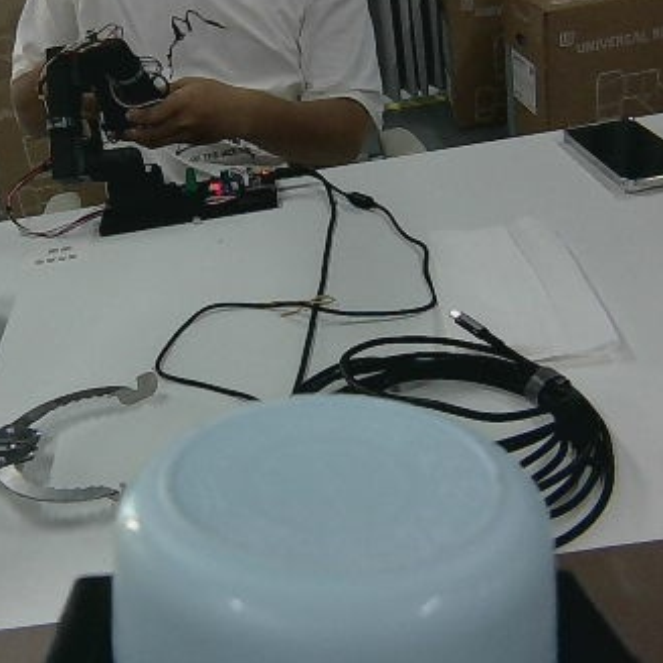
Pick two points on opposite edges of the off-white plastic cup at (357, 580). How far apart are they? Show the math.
Actual size ≈ 5.4 cm
Edges: (114, 580), (552, 580)
Size in the image = 552 - 114 = 438 px
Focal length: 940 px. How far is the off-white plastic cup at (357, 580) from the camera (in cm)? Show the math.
Depth = focal length * actual size / size in the image = 940 * 5.4 / 438 = 11.6 cm
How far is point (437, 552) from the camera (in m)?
0.108
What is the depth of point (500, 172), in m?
0.991
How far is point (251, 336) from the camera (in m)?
0.796
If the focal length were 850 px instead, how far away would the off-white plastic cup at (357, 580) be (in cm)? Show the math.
Depth = focal length * actual size / size in the image = 850 * 5.4 / 438 = 10.5 cm
